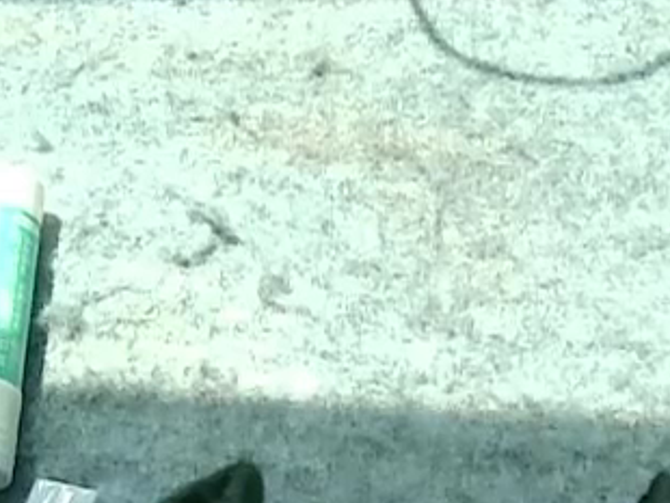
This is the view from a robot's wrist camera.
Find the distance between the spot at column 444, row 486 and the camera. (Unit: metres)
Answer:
0.205
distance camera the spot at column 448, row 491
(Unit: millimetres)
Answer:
204
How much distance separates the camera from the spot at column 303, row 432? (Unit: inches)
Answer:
8.5
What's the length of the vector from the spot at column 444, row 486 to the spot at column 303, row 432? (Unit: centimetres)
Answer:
3.4
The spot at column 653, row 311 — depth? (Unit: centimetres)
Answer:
22.0
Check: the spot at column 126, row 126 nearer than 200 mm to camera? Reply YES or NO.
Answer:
NO.
